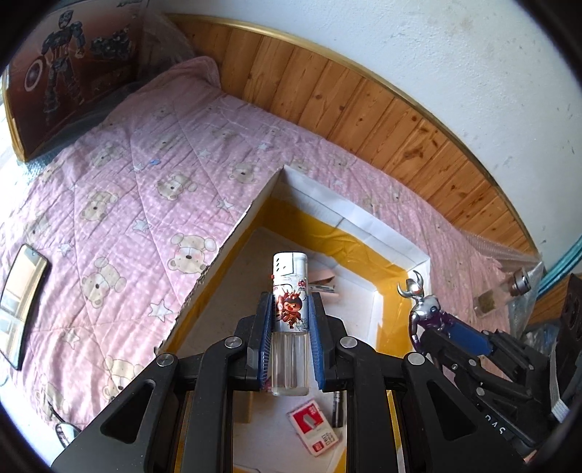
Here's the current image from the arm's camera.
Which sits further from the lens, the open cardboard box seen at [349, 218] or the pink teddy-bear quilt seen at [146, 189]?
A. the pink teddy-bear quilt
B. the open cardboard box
A
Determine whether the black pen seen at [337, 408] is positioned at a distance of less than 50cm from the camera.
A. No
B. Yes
B
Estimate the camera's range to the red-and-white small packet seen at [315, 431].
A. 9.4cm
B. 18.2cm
B
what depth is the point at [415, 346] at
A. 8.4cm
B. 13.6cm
B
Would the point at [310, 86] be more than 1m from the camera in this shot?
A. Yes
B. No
B
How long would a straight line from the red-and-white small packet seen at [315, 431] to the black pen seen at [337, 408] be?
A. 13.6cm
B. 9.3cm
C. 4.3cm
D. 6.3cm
C
